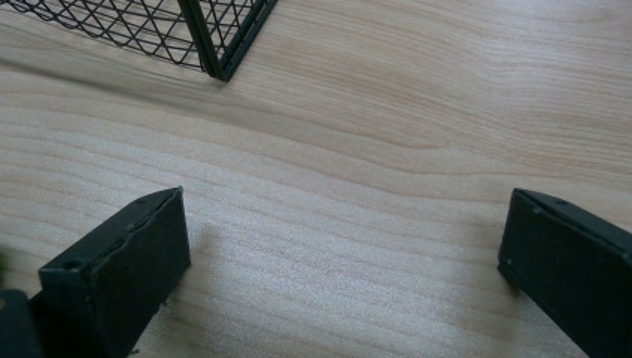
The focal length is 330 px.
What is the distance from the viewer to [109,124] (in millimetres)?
119

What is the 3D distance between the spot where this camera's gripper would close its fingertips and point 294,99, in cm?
4.2

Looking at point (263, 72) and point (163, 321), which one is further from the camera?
point (263, 72)

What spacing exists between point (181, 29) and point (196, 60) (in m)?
0.02

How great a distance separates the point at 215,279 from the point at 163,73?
86 millimetres

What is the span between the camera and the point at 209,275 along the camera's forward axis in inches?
3.73

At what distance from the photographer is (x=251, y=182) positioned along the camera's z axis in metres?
0.11

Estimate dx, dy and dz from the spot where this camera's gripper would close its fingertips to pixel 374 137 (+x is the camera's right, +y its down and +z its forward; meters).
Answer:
(0.012, -0.021, 0.003)

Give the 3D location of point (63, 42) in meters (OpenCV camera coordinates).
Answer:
(-0.109, -0.059, 0.139)

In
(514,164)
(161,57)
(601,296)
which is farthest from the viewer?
(161,57)

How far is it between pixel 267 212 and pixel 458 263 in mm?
60

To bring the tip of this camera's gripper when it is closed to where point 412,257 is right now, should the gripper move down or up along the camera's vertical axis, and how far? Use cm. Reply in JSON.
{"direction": "down", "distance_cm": 1.7}

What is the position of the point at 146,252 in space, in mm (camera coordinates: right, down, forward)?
(-35, 15, 66)

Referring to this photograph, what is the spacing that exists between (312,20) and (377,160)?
75 millimetres

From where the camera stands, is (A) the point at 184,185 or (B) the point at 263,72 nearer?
(A) the point at 184,185

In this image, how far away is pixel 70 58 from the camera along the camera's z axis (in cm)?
13.4

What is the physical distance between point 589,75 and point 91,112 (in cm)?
19.5

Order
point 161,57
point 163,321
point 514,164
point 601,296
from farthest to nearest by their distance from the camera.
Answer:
point 161,57 → point 514,164 → point 163,321 → point 601,296

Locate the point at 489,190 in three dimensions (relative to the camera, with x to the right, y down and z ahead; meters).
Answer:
(0.057, 0.004, 0.106)

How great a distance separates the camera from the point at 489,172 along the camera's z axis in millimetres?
109

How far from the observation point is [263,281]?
0.09 metres

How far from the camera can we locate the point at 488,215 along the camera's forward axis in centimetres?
10.3

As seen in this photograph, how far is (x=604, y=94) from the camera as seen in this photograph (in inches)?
4.88

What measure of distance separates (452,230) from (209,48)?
0.10m

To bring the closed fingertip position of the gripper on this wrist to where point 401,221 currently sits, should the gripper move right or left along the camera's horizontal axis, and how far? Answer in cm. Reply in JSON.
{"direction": "right", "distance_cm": 1.8}

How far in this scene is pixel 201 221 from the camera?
102 millimetres
